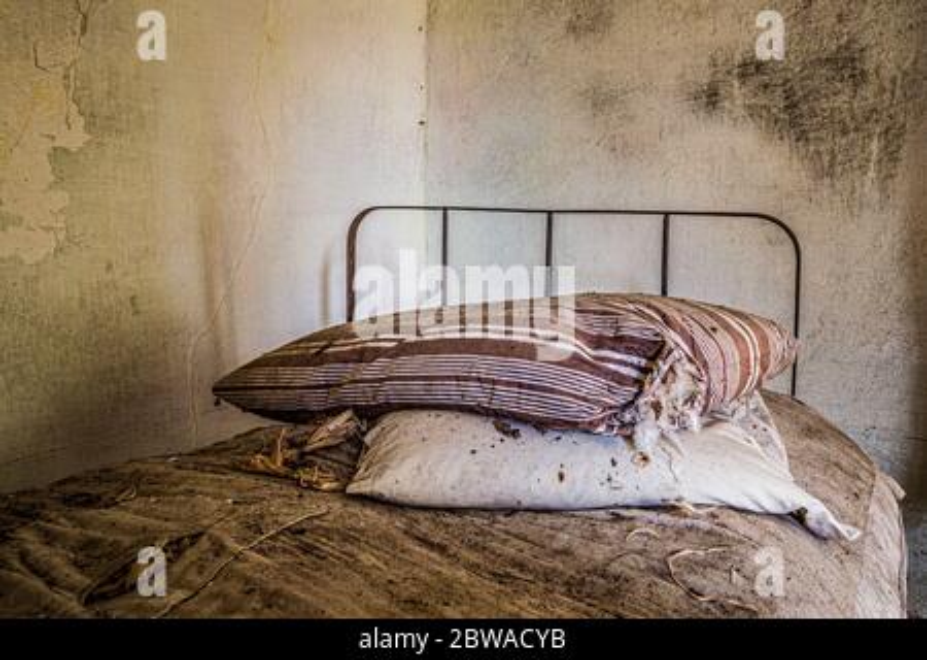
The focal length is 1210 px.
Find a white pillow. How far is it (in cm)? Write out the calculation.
Location: (575, 469)
Edges: (365, 456), (855, 531)
Size in the image = sqrt((855 - 365)**2 + (531 - 456)**2) = 496 px
Real size ~ 65.0 cm
Depth = focal length * real size / size in the image = 1210 * 65.0 / 496 = 158.6 cm
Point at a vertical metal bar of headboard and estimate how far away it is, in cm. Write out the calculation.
Location: (443, 252)
Edges: (443, 304), (445, 207)
Size in the image = sqrt((445 - 443)**2 + (304 - 207)**2) = 97 px
Real size ~ 21.5 cm
Depth = focal length * real size / size in the image = 1210 * 21.5 / 97 = 268.2 cm
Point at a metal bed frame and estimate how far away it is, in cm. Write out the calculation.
Location: (581, 213)
Edges: (351, 229), (800, 258)
Size in the image = sqrt((800 - 351)**2 + (258 - 229)**2) = 450 px
Real size ~ 90.3 cm
Depth = focal length * real size / size in the image = 1210 * 90.3 / 450 = 242.8 cm
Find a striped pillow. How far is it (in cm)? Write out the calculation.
Location: (526, 364)
Edges: (217, 384), (794, 351)
Size in the image = sqrt((794 - 217)**2 + (384 - 351)**2) = 578 px
Real size ~ 78.9 cm
Depth = focal length * real size / size in the image = 1210 * 78.9 / 578 = 165.2 cm
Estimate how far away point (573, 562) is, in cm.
145.2
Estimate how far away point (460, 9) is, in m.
2.622
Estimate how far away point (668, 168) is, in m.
2.329
